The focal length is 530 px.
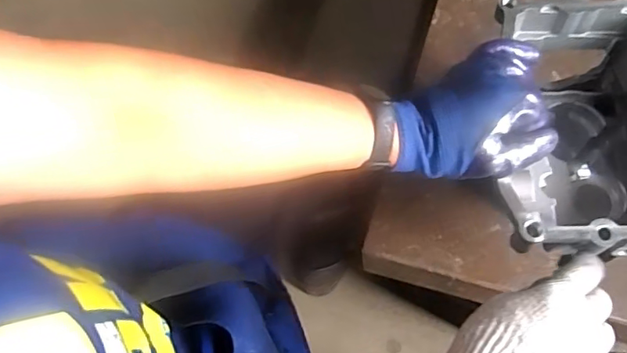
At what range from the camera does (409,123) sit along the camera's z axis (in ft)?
1.30

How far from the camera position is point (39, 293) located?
0.802ft

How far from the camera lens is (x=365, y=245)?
60.1cm

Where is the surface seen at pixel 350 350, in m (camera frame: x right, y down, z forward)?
(0.071, 0.314, 0.948)

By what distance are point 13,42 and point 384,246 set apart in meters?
0.41

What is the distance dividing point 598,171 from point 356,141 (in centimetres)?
26.6

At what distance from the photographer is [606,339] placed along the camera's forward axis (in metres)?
0.34

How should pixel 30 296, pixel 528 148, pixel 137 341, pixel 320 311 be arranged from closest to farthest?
pixel 30 296
pixel 137 341
pixel 528 148
pixel 320 311

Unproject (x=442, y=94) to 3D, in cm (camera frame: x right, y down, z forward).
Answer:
(10.4, -6.5, 41.1)

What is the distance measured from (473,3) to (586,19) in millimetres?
263

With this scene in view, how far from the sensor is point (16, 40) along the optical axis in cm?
28.6

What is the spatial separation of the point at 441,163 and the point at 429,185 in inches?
8.36

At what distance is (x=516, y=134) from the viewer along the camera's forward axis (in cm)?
39.1

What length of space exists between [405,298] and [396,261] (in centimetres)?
38.8

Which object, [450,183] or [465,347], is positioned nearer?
[465,347]

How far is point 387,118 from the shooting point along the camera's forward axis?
38.4cm

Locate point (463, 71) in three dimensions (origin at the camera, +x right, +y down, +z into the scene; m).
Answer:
(0.123, -0.085, 0.420)

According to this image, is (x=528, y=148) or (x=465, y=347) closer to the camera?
(x=465, y=347)

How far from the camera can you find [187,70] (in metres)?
0.33

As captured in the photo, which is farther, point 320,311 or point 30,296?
point 320,311

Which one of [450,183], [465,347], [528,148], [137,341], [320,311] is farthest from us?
[320,311]

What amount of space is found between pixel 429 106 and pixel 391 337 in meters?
0.64

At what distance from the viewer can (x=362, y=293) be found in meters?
0.97
